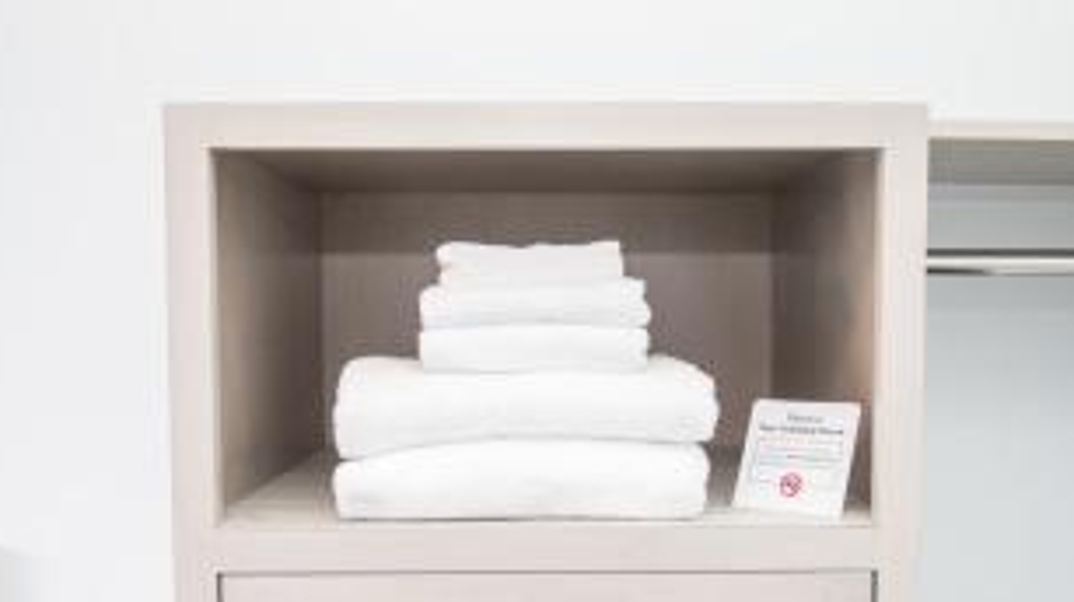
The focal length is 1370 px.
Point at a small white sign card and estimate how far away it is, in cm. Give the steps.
Location: (799, 456)
Edge pixels: (750, 505), (851, 404)
Apparent span = sqrt((851 - 750)^2 + (505 - 404)^2) = 143 px
Actual span: about 12.6 cm
Distance = focal length * actual span / apparent span = 1370 * 12.6 / 143 = 120.7 cm
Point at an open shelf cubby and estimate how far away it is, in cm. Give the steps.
Location: (383, 229)
Edge pixels: (201, 320), (879, 271)
Apparent span = sqrt((879 - 201)^2 + (320 - 271)^2) = 680 px
Actual span: about 72.1 cm
Distance = focal length * actual span / apparent span = 1370 * 72.1 / 680 = 145.3 cm
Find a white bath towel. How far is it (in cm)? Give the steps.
Location: (516, 407)
Edge pixels: (334, 407), (715, 404)
Apparent span = sqrt((715 - 334)^2 + (407 - 404)^2) = 381 px
Actual span: about 32.3 cm
Distance = focal length * actual span / apparent span = 1370 * 32.3 / 381 = 116.1 cm
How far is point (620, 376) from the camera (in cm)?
118.1
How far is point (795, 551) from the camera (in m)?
1.141
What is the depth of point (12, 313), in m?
1.624
